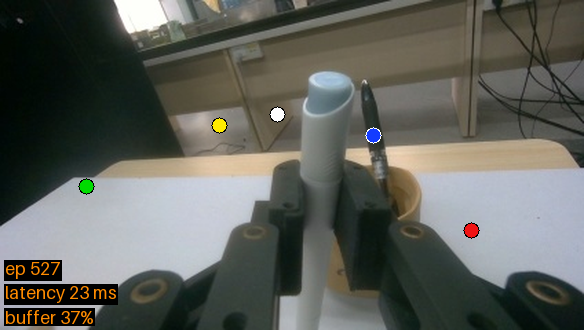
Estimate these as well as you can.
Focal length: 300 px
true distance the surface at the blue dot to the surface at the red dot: 126 millimetres
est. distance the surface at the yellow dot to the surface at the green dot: 2074 millimetres
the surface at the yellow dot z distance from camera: 2576 millimetres
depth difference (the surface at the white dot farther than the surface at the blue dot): 1892 millimetres
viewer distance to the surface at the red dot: 253 millimetres
